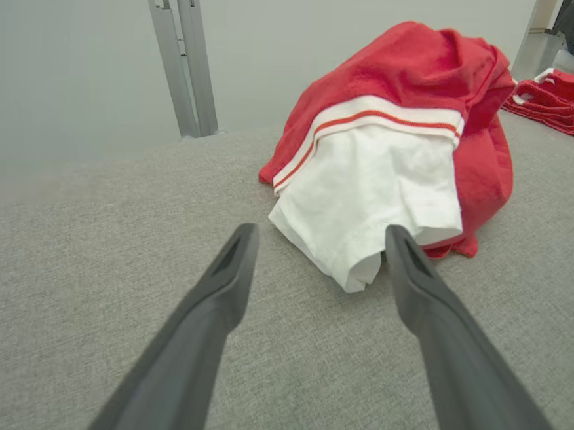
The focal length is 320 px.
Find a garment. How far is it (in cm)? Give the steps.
Pixel: (397, 143)
Edge pixels: (326, 274), (471, 37)
Size in the image = √((471 − 326)² + (274 − 37)²) = 278 px
Physical size ≈ 15.1 cm
Distance from the camera = focal length × physical size ÷ size in the image = 320 × 15.1 ÷ 278 = 17.4 cm
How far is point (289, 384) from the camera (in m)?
0.152
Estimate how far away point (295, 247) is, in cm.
21.9
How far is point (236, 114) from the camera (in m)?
0.678
